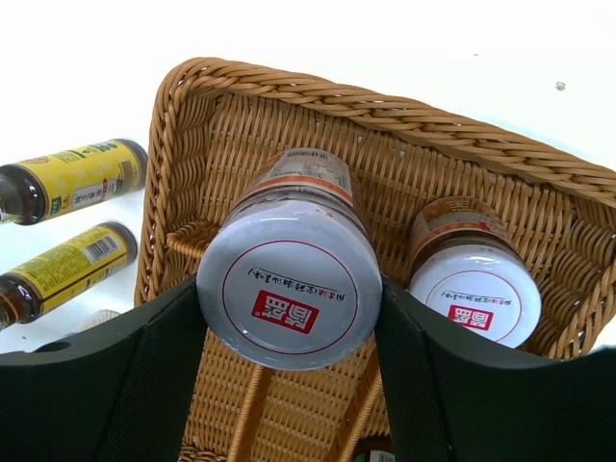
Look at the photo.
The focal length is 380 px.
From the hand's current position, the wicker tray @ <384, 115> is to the right.
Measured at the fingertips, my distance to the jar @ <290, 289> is three centimetres.
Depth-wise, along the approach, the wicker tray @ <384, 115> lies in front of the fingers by ten centimetres.
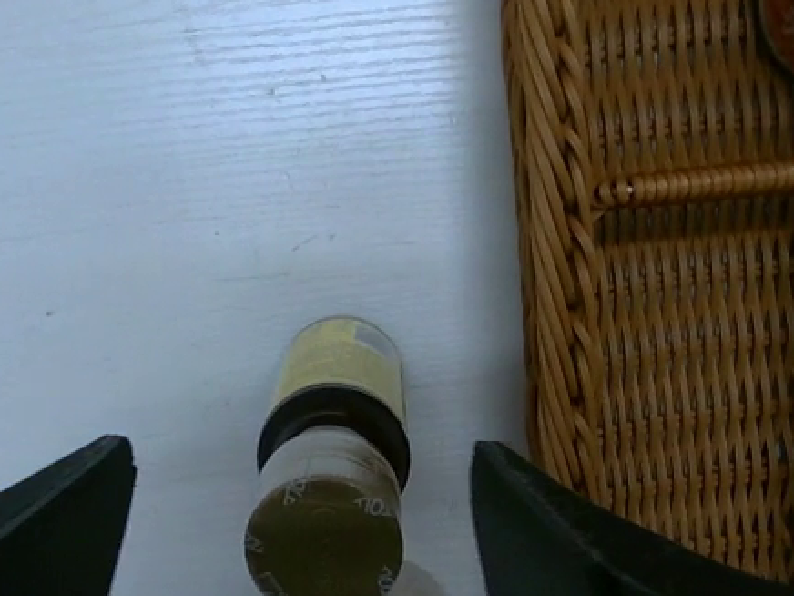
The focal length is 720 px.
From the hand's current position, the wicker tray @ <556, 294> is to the right.
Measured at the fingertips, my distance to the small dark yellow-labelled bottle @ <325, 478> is three centimetres.
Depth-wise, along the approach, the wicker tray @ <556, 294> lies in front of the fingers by six centimetres.
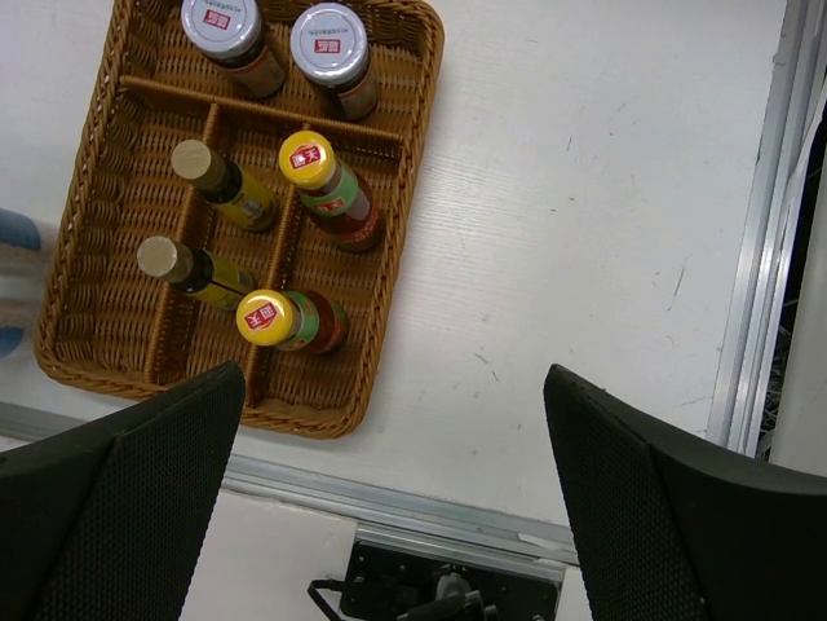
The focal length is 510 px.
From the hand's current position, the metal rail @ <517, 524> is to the right.
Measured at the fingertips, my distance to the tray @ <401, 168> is thirty-two centimetres.
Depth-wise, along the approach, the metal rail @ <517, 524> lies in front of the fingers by seven centimetres.
